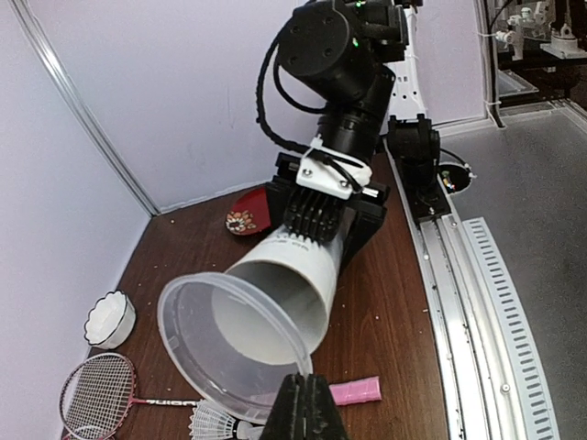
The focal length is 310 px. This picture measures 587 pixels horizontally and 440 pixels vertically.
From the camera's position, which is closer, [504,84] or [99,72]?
[99,72]

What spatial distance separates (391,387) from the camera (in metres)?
0.34

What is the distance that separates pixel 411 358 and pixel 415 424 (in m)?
0.09

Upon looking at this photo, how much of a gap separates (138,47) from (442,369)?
87.3cm

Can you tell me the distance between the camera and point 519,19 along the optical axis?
0.73m

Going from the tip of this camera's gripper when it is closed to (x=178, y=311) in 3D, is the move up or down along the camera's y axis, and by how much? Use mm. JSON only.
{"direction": "up", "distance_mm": 22}

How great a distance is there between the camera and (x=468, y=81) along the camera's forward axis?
0.60m

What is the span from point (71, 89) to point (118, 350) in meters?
0.70

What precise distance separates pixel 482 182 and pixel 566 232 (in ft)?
0.61

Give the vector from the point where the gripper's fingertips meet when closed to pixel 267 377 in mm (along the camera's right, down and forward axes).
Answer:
(-15, 6, 20)

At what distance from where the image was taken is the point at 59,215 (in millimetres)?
592

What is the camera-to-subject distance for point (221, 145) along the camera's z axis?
2.541 ft

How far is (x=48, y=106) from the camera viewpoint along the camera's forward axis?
577 millimetres

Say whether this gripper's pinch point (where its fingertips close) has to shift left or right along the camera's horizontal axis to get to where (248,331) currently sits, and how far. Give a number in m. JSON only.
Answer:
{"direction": "left", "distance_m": 0.022}

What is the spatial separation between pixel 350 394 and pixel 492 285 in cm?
24.4

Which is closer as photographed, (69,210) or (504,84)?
(69,210)

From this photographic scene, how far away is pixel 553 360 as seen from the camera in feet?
0.87

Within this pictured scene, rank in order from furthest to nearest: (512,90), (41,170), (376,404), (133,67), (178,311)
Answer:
1. (512,90)
2. (133,67)
3. (41,170)
4. (376,404)
5. (178,311)

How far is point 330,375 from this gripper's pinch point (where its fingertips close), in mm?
316

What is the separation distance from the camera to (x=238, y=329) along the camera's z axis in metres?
0.12

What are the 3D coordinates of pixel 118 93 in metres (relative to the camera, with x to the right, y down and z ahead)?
(-0.485, -0.361, 0.666)

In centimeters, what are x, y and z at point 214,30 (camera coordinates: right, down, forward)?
(-19.4, -44.1, 56.8)

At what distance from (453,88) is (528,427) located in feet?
2.23

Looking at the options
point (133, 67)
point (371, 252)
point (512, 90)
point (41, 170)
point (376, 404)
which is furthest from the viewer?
point (512, 90)

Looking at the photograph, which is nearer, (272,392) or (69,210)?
(272,392)

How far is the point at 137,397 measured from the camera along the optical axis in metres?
0.44

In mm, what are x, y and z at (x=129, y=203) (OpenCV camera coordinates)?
(-525, -79, 842)
